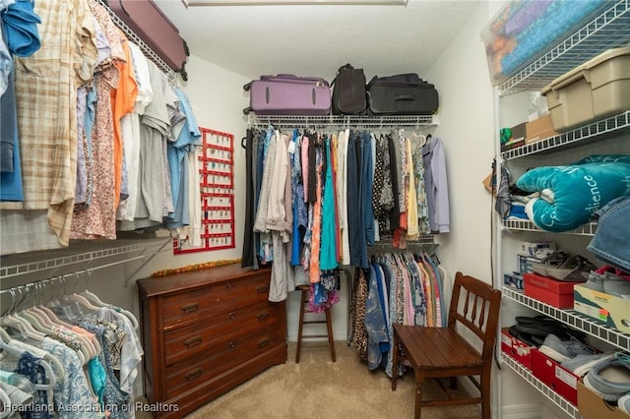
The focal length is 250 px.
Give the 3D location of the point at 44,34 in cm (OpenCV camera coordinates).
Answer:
(-82, -53, 77)

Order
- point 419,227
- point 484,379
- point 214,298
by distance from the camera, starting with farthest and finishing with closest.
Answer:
point 419,227 > point 214,298 > point 484,379

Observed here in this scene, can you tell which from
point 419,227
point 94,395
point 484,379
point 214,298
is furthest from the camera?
point 419,227

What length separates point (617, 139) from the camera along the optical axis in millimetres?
1057

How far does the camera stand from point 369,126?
2.25 meters

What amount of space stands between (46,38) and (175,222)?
0.83 metres

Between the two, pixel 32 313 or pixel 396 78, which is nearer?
pixel 32 313

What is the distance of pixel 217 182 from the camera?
6.84 ft

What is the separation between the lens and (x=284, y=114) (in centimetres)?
207

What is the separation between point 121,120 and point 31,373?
2.90 ft

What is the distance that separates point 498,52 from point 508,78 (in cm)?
13

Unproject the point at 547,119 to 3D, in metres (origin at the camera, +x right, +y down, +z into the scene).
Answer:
(0.96, -0.37, 1.04)

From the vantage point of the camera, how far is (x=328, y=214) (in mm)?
1782

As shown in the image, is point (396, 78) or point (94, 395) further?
point (396, 78)

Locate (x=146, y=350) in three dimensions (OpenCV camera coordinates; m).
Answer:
(-1.00, 0.84, 1.49)

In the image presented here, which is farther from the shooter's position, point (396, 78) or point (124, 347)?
point (396, 78)

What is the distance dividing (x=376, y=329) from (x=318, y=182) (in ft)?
3.67

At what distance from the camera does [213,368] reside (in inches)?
63.1

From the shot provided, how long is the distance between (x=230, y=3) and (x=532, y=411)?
2.88 m

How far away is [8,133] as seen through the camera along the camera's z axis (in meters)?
0.67

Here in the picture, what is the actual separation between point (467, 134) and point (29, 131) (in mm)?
2086

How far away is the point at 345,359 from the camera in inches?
79.9

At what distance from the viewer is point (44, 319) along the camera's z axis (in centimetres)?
86
